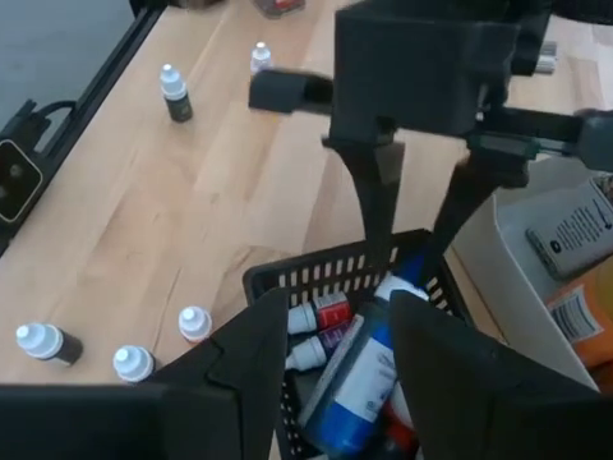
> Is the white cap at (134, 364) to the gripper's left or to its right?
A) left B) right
A)
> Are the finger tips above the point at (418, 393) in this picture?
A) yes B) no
A)
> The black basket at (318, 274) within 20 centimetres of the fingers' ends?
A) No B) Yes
B)
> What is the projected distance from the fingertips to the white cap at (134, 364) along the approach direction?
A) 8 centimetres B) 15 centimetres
A)
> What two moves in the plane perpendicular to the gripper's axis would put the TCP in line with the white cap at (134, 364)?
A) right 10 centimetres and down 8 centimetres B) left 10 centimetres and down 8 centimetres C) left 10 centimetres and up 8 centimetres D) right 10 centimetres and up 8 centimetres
B)
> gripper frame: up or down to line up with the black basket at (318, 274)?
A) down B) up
A)
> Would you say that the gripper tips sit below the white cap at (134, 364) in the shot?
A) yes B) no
B)
